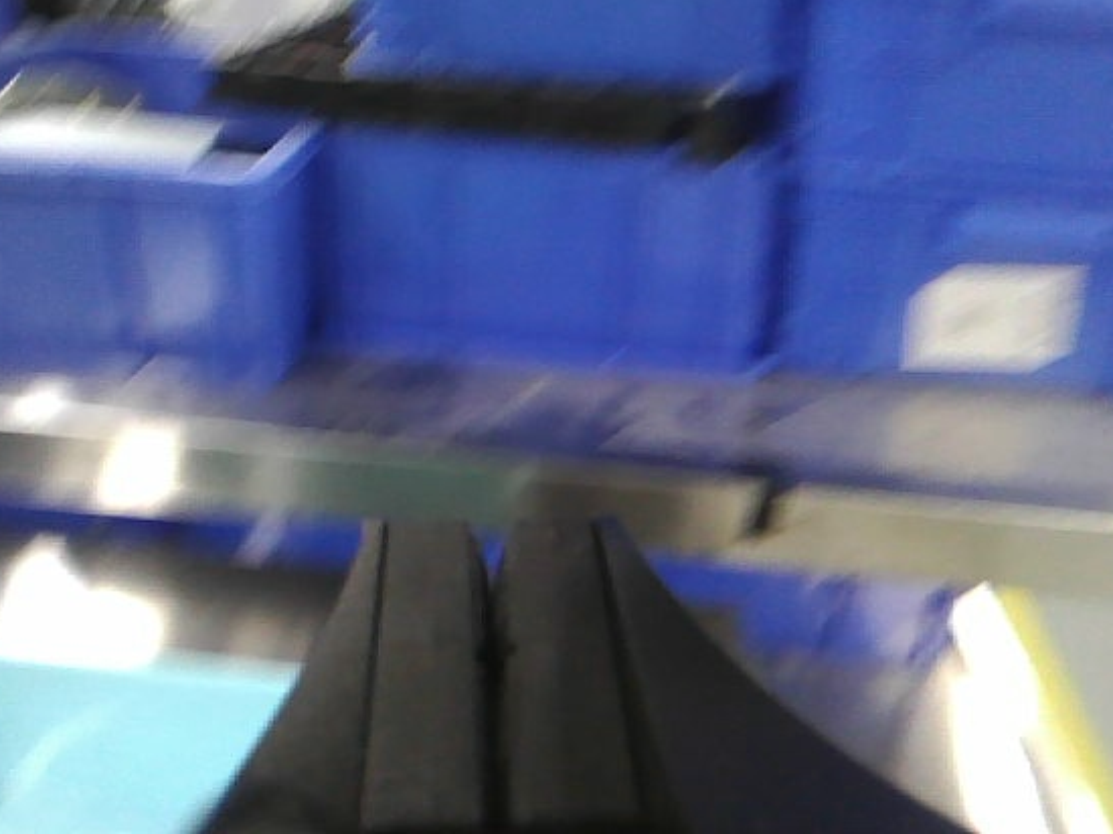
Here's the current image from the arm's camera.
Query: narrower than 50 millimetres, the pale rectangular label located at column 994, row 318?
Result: No.
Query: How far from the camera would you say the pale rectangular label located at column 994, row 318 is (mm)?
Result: 704 millimetres.
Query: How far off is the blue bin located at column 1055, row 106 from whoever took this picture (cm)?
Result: 63.5 centimetres.
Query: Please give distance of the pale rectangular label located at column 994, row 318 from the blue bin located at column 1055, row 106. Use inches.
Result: 6.0 inches.
